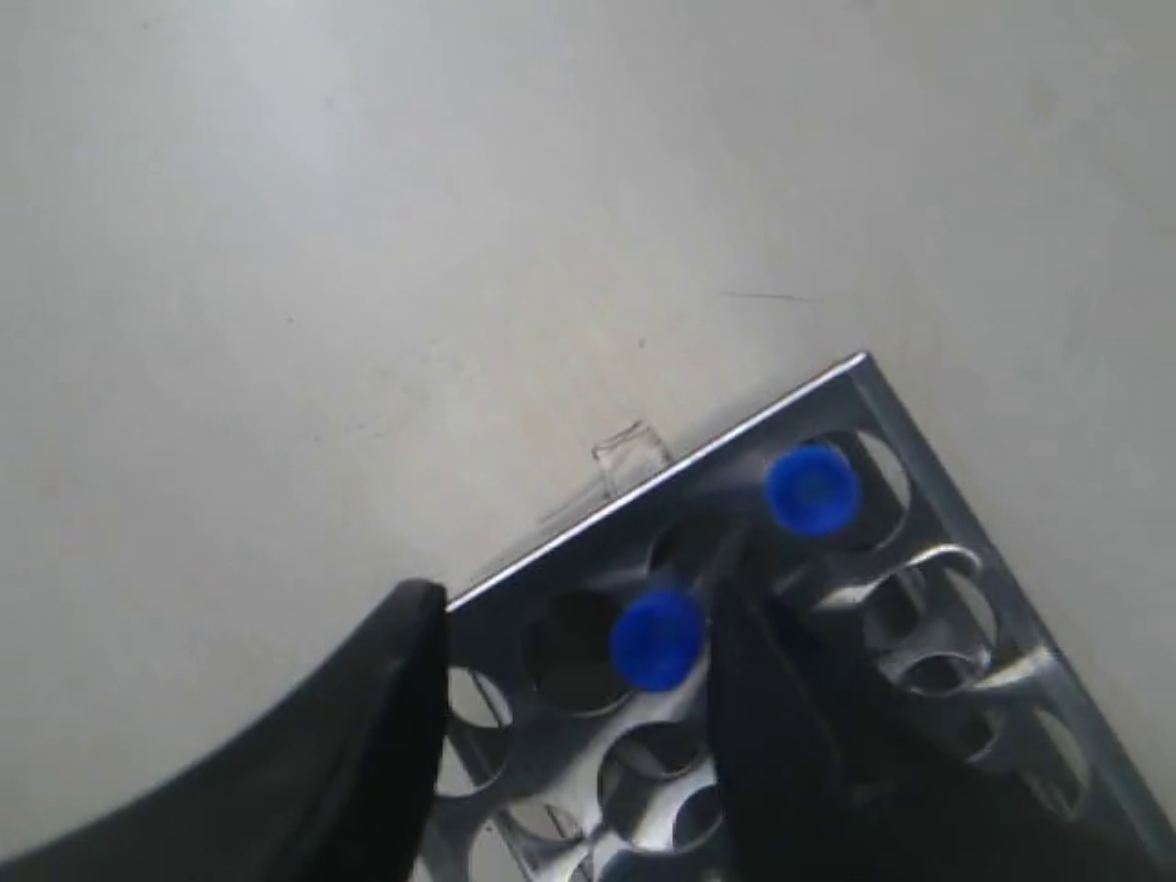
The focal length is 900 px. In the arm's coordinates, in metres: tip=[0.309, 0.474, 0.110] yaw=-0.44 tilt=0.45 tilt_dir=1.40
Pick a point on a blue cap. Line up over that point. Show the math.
Blue cap: pixel (658, 634)
Where the gripper would land: (603, 607)
Error right in the picture ~ 0.010 m
Error up in the picture ~ 0.002 m
Picture right, in the arm's axes = (cos(yaw), sin(yaw)) = (cos(-0.44), sin(-0.44)) = (0.905, -0.426)
Picture up, in the arm's axes = (-sin(yaw), cos(yaw)) = (0.426, 0.905)
Move = error right * picture right + error up * picture up = 0.010 * (0.905, -0.426) + 0.002 * (0.426, 0.905) = (0.010, -0.002) m
New position = tip + move = (0.309, 0.474) + (0.010, -0.002) = (0.319, 0.472) m
Distance to move = sqrt(0.010**2 + (-0.002)**2) = 0.010 m
Lined up before the move (within 0.02 m)? 0.010 < 0.02, so yes
